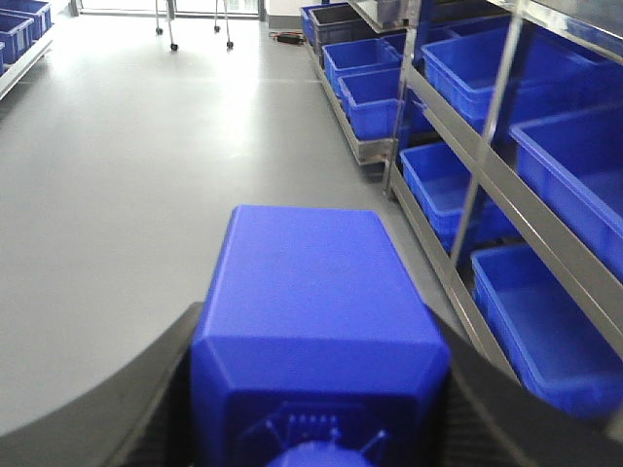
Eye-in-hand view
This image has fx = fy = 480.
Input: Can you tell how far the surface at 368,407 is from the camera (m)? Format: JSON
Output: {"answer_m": 0.083}
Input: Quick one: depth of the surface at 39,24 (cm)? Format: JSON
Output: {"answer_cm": 299.0}
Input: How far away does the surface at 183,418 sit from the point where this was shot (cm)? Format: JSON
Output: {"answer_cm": 8.9}
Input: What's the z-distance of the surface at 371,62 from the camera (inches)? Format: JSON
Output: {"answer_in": 107.3}
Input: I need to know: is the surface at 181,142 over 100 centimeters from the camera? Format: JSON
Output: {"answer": true}
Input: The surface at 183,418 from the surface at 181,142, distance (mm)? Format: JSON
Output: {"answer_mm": 2451}
